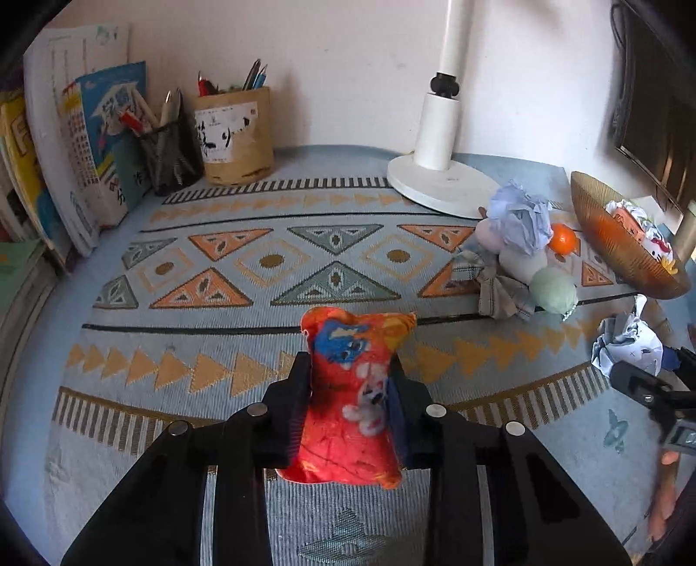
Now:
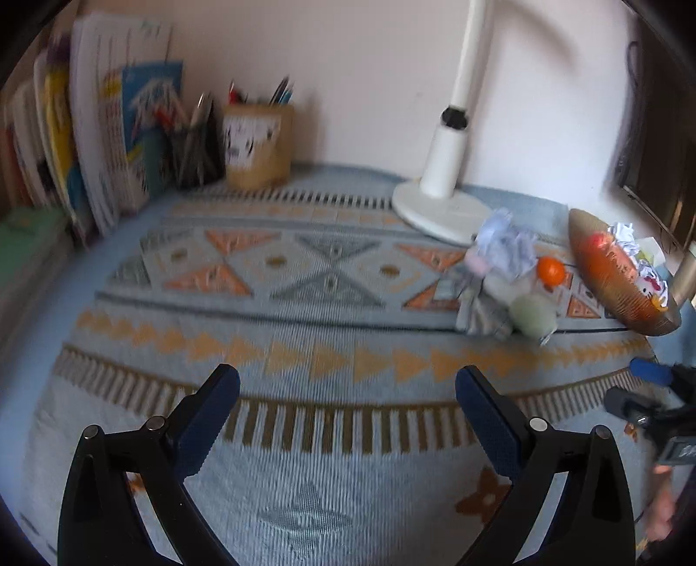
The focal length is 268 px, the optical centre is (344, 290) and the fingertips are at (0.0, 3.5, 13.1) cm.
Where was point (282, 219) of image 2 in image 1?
[272, 212]
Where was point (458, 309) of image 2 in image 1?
[479, 291]
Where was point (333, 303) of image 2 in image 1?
[341, 300]
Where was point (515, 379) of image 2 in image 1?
[545, 361]
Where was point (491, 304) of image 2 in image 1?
[511, 282]
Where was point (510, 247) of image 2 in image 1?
[526, 221]
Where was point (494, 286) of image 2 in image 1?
[511, 262]
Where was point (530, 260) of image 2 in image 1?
[548, 232]
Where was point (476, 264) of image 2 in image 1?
[490, 240]
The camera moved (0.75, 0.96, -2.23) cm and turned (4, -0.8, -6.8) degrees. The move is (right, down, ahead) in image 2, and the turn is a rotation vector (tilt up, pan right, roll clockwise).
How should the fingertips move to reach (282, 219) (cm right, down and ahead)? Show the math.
In image 1: (272, 212)
Lens distortion: small
With the camera's turn undone = (272, 212) rotated by (-4, 0.8, 6.8) degrees = (286, 225)
Shift in y = 225 − 219 = 6 px, too small to triangulate
Depth ≈ 27.4 cm
Right of the camera ≈ -6.7 cm
Down from the camera ≈ -7.6 cm
Offset = (right, down, depth) − fingertips = (-6.7, -7.6, 27.4) − (0.0, 3.5, 13.1) = (-6.7, -11.1, 14.3) cm
Between the fingers? no
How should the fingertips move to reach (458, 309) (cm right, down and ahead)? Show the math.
In image 1: (479, 291)
Lens distortion: too large to triangulate
Depth ≈ 20.2 cm
Right of the camera ≈ 9.2 cm
Down from the camera ≈ 1.5 cm
Offset = (right, down, depth) − fingertips = (9.2, 1.5, 20.2) − (0.0, 3.5, 13.1) = (9.2, -2.0, 7.1) cm
Between the fingers? no
